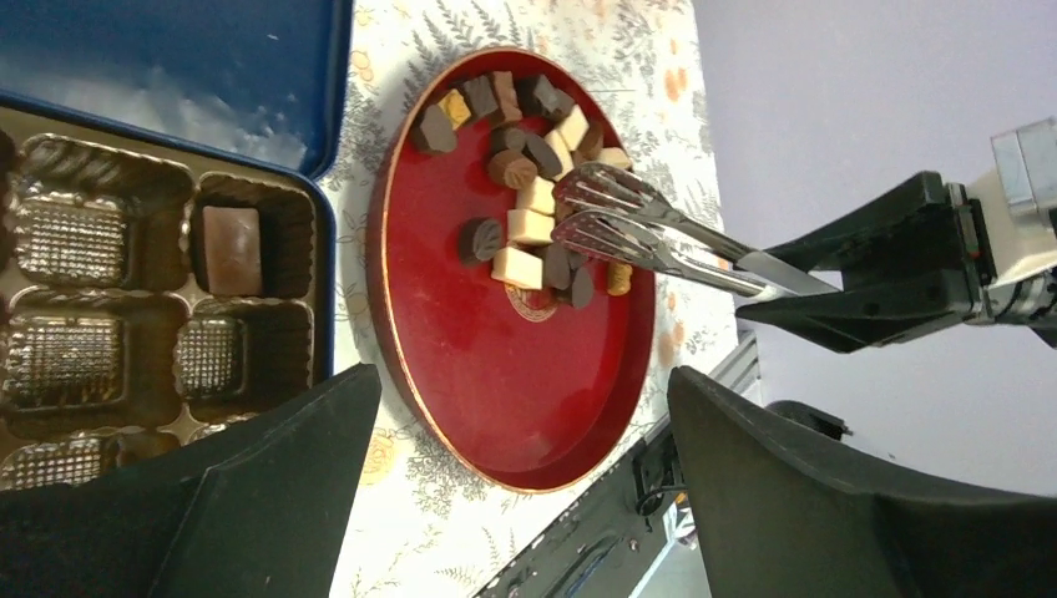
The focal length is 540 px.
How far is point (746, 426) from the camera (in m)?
0.097
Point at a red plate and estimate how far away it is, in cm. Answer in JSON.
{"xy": [519, 370], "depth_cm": 37.4}
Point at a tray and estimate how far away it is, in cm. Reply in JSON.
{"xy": [145, 361], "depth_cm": 19.4}
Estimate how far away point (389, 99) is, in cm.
30.3
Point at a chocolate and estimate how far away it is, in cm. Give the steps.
Position in the image: (511, 168)
Edges: (496, 154), (526, 185)
Size in the image = √((526 - 496)² + (185 - 154)²) = 43 px
True size ≈ 2.9 cm
Depth = focal length × true size / size in the image = 540 × 2.9 / 43 = 36.4 cm
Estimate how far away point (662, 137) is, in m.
0.589
